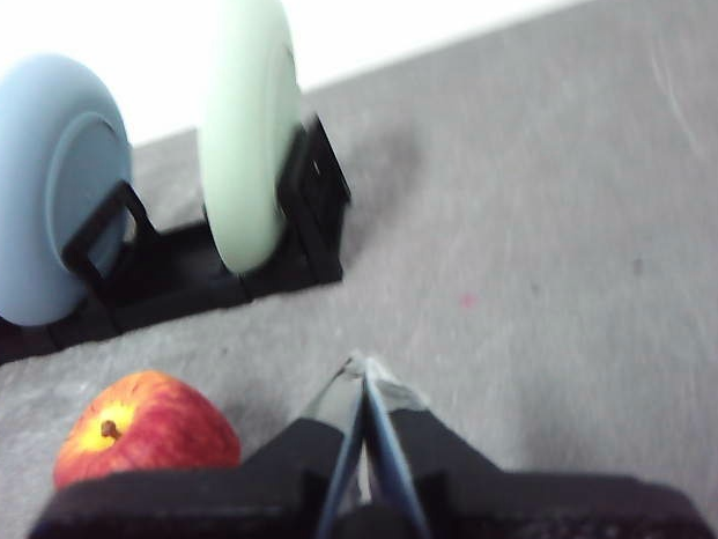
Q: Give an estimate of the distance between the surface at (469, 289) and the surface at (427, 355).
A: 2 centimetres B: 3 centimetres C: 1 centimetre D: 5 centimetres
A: D
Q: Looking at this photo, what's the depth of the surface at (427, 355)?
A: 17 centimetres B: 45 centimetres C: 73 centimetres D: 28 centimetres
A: D
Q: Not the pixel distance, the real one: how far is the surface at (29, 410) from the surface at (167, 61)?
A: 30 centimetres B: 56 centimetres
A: B
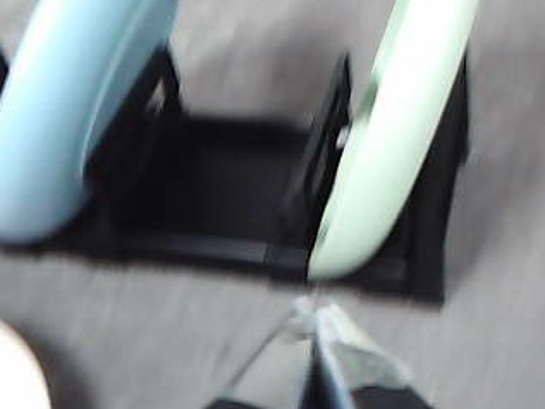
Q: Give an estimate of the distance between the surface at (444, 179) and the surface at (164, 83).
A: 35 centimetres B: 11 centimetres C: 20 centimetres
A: C
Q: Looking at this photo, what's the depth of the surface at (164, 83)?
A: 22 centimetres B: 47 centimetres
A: B
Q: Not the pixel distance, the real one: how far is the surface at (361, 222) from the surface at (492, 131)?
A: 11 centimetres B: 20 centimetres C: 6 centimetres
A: B
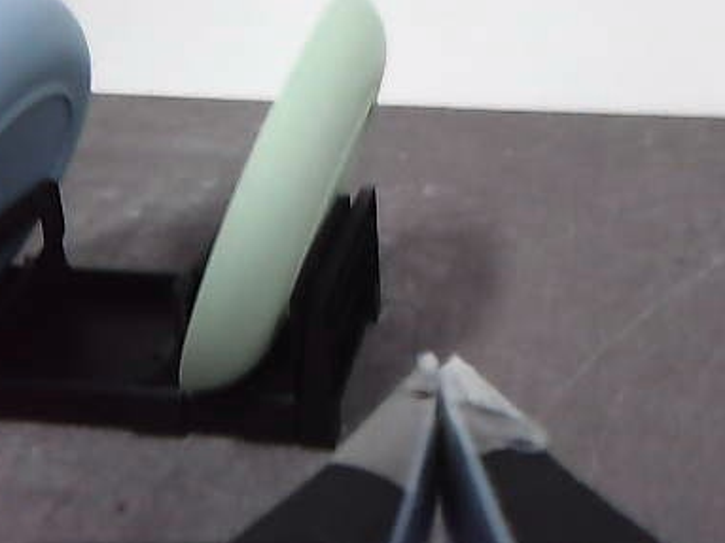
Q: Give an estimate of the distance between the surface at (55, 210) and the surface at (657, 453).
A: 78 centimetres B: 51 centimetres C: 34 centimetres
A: C
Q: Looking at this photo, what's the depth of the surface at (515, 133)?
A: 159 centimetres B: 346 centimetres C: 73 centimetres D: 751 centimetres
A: C
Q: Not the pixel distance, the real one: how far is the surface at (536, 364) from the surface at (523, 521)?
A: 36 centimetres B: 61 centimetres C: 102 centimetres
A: A
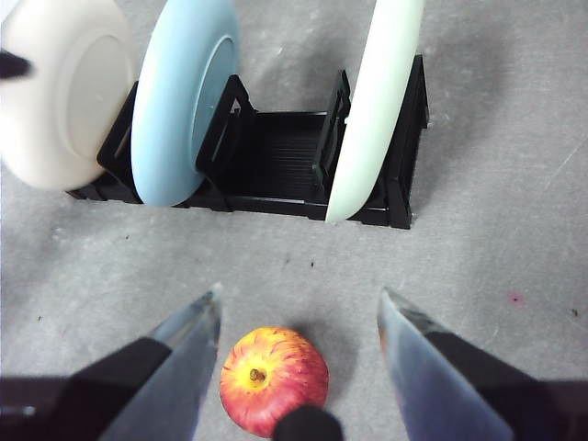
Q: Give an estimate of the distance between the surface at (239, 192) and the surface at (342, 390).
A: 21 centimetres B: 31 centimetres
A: A
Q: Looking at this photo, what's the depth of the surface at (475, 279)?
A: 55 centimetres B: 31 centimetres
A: B
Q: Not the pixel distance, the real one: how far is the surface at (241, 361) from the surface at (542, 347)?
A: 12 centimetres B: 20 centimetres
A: B
